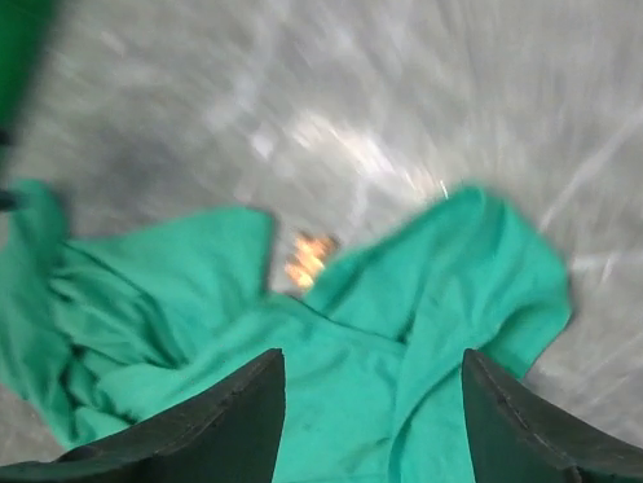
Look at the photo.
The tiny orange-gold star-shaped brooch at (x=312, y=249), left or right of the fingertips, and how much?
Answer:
I'd say 5.3 centimeters left.
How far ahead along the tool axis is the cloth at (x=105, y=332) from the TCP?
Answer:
15.3 centimeters or so.
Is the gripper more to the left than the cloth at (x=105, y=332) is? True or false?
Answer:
False.
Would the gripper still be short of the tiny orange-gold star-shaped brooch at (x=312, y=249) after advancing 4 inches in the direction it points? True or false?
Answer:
True.
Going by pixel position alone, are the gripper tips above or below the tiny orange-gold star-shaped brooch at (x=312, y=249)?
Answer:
In the shot, the gripper tips are below the tiny orange-gold star-shaped brooch at (x=312, y=249).
